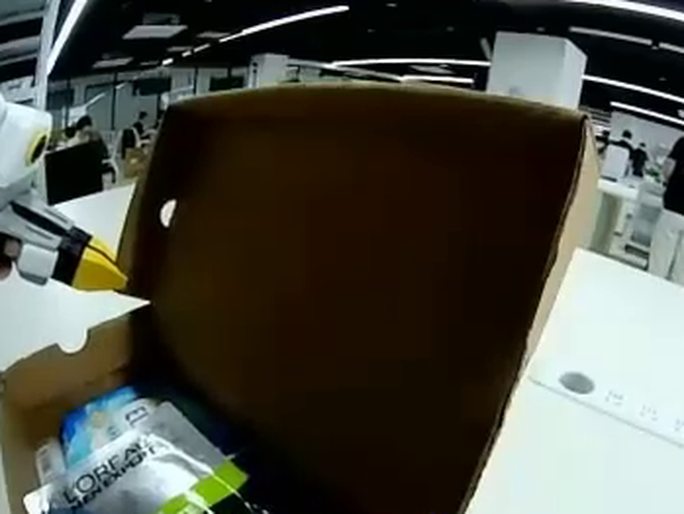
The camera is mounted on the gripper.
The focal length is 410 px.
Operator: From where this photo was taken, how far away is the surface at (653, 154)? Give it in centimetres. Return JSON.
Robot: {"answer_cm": 476.0}
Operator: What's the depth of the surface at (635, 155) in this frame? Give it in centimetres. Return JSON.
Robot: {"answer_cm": 460.5}
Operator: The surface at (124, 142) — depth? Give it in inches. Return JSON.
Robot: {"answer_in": 218.5}
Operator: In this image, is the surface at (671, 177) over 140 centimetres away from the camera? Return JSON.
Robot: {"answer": true}
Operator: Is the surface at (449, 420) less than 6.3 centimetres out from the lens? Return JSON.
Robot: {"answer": false}
